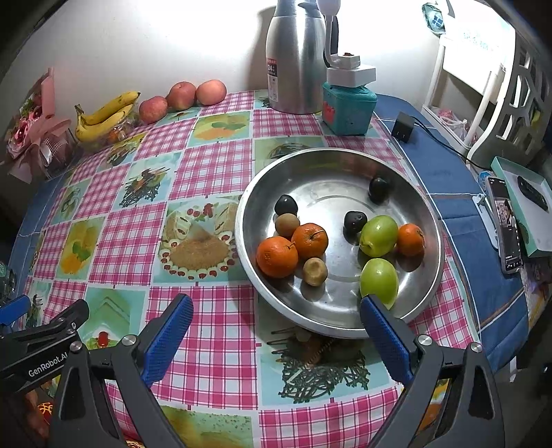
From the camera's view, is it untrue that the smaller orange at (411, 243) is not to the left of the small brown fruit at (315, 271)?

no

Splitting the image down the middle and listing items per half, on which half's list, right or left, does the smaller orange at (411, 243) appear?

right

